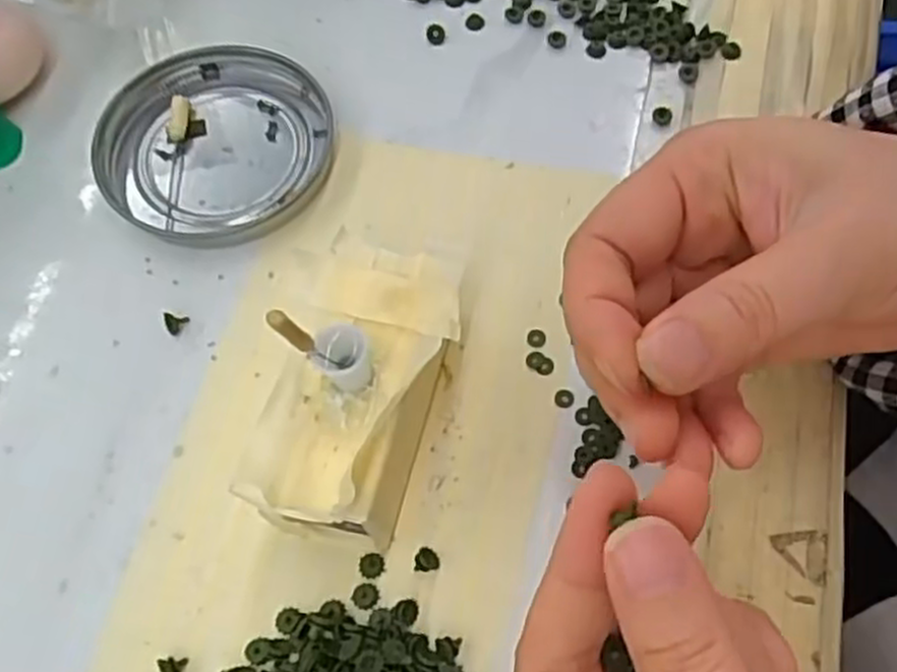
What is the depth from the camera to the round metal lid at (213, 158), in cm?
28.3
